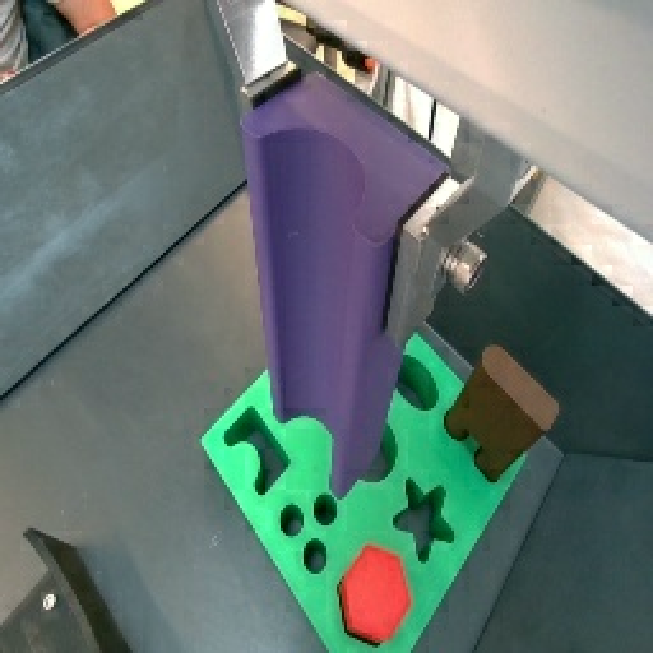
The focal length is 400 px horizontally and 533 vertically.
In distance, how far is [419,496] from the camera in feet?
1.256

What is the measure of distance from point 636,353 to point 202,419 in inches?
17.13

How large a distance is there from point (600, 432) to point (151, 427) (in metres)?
0.479

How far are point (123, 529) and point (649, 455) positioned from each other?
521 millimetres

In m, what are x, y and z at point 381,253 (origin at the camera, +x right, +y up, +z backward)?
(0.017, 0.015, -0.109)

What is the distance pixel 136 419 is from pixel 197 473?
8.9 cm

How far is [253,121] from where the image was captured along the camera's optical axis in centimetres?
13.3

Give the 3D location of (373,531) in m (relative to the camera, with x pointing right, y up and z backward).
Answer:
(0.050, -0.140, -0.360)

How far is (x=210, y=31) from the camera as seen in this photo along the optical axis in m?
0.561

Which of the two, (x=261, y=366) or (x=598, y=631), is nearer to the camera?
(x=598, y=631)

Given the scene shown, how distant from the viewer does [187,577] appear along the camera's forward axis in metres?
0.387

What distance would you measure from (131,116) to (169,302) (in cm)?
18.8

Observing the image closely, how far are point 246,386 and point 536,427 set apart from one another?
303 millimetres

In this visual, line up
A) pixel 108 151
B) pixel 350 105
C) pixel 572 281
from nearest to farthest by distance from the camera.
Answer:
pixel 350 105, pixel 572 281, pixel 108 151

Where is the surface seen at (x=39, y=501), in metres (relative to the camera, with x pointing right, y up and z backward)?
(-0.292, -0.137, -0.412)

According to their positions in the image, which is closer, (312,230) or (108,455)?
(312,230)

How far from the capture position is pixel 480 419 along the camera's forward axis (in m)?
0.349

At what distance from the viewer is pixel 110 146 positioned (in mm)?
500

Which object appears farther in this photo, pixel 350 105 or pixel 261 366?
pixel 261 366

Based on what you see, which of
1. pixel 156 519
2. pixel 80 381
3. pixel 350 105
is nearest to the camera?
pixel 350 105

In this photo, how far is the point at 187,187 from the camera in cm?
54.9

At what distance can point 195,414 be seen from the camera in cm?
45.3

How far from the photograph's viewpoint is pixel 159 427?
447mm
